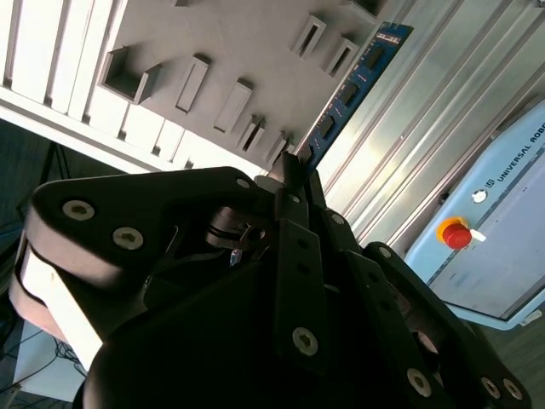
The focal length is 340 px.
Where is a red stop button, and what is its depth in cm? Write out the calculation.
Pixel: (456, 234)
Opposite edges: (446, 243), (468, 229)
Size in the image = sqrt((468 - 446)^2 + (243 - 229)^2) = 26 px
True size ≈ 2.8 cm
Distance from the camera = focal length * true size / size in the image = 340 * 2.8 / 26 = 36.6 cm
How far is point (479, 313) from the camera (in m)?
0.477
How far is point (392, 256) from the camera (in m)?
0.128
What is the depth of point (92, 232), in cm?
7.1
